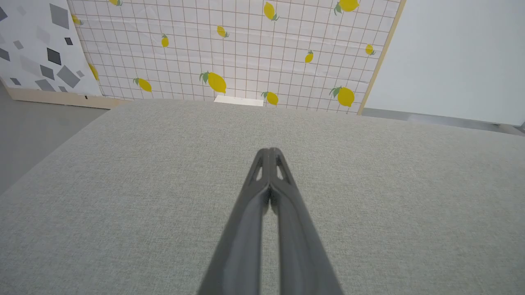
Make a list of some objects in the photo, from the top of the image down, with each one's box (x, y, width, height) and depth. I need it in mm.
lemon print board: [70, 0, 334, 113], 822 mm
white board: [214, 95, 50, 12], 923 mm

